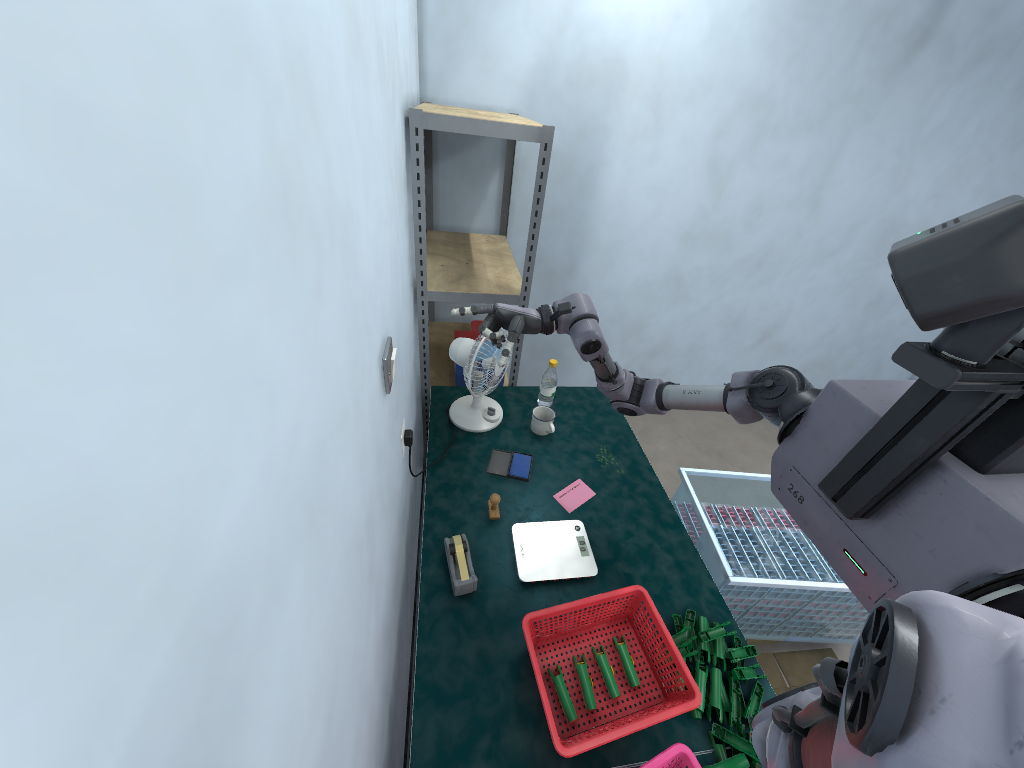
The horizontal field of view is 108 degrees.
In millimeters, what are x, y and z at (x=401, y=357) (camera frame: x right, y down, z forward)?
(-305, -73, 1039)

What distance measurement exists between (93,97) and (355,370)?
395mm

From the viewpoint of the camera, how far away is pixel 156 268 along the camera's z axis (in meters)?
0.160

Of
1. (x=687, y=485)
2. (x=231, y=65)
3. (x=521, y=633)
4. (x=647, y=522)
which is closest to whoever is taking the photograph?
(x=231, y=65)

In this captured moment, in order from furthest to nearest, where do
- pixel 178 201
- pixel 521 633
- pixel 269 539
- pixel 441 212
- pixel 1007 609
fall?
pixel 441 212 > pixel 521 633 > pixel 1007 609 > pixel 269 539 > pixel 178 201

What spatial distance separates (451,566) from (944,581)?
878mm

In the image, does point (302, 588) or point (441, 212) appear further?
point (441, 212)

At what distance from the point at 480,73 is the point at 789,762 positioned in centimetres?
212.2

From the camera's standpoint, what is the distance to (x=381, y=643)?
2.420 feet

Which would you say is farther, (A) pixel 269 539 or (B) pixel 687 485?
(B) pixel 687 485

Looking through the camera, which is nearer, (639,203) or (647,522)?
(647,522)

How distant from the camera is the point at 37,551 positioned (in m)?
0.114

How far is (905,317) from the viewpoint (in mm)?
2810

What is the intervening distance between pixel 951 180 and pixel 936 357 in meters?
3.037

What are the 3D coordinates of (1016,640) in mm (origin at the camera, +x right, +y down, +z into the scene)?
(127, 65, 95)

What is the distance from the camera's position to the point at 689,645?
0.886 meters

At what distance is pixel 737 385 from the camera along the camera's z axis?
77.0 cm

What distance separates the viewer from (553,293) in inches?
90.78

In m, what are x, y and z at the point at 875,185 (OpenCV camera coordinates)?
(2.089, -1.141, 2.162)

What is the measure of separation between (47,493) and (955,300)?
60.3cm

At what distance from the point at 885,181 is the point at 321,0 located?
303.8 centimetres

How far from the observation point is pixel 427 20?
4.931ft

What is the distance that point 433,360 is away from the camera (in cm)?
194.9
